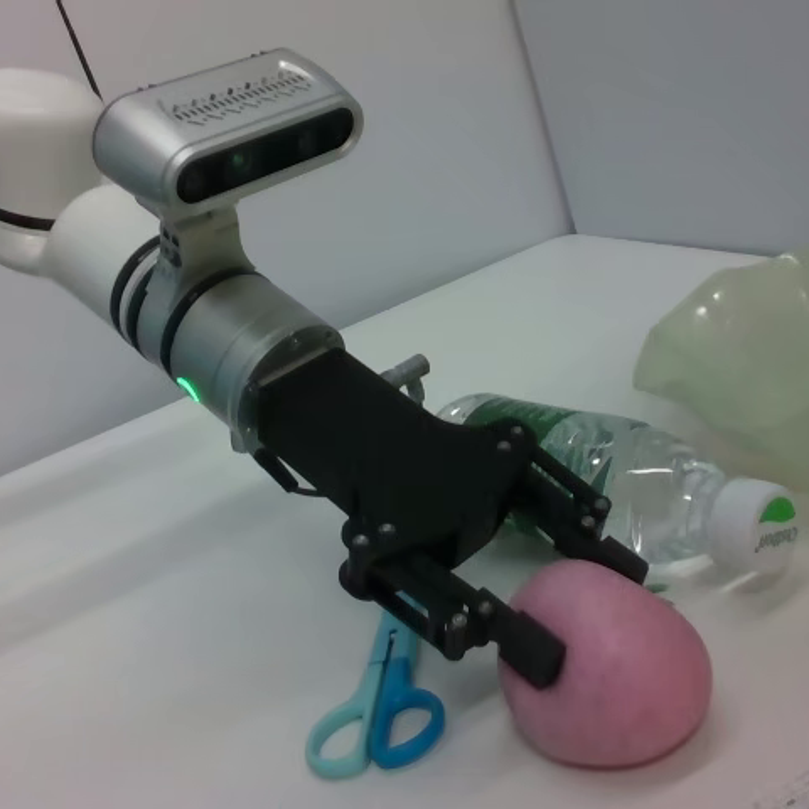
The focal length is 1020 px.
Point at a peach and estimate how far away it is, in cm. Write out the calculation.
Position in the image: (609, 666)
Edge pixels: (589, 767), (625, 578)
Span in pixels = √((625 - 589)² + (767 - 578)²) = 192 px
Physical span ≈ 5.9 cm
Distance = focal length · physical span / span in pixels = 1020 · 5.9 / 192 = 31.3 cm
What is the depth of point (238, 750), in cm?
38.9
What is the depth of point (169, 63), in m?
0.81
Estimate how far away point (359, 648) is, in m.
0.43
